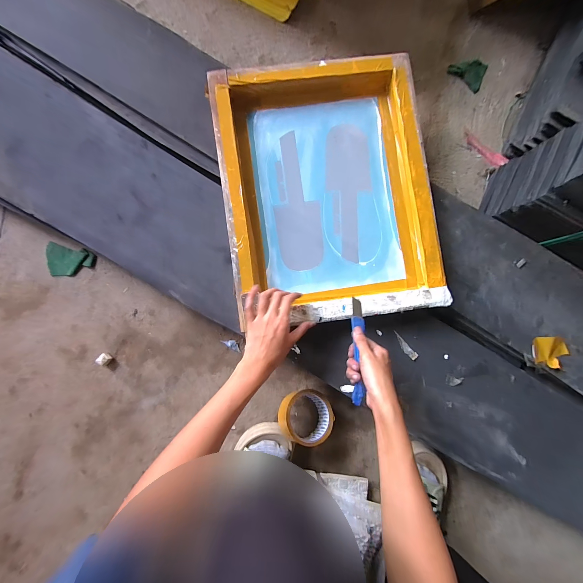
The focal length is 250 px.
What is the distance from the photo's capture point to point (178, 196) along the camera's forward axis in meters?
0.488

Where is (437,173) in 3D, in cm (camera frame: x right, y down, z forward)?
(32.8, -26.6, 56.8)

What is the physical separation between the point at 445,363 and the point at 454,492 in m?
0.285

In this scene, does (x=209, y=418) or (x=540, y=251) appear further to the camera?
(x=540, y=251)

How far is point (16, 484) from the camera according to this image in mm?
468

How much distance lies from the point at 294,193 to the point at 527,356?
21.22 inches

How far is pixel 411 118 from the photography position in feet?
1.510

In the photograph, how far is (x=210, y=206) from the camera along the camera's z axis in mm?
489

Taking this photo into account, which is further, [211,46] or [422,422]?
[211,46]

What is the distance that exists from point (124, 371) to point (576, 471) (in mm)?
938

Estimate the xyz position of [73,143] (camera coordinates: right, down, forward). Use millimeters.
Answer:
(-406, -276, 472)

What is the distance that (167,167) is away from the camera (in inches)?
19.10

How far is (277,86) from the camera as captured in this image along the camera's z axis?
465 millimetres

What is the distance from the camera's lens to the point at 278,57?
56.8 centimetres

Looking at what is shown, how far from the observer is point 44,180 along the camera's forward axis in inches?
18.59

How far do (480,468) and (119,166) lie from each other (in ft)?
2.871

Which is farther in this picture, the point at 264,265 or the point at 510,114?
the point at 510,114

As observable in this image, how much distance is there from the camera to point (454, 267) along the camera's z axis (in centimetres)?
49.9

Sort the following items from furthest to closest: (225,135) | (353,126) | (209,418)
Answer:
1. (353,126)
2. (225,135)
3. (209,418)

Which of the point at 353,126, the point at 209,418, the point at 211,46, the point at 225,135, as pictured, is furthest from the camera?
the point at 211,46

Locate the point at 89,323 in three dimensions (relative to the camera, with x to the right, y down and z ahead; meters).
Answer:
(-0.401, 0.063, 0.502)

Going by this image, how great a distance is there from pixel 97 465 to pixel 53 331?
0.890 ft

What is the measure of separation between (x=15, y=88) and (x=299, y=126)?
1.753 feet
